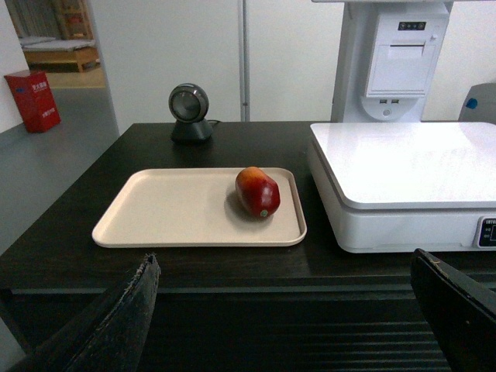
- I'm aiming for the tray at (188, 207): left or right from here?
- Left
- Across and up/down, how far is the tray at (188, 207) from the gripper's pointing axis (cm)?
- 11.5 cm left, 20.8 cm down
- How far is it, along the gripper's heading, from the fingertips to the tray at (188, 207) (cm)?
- 35.2 cm
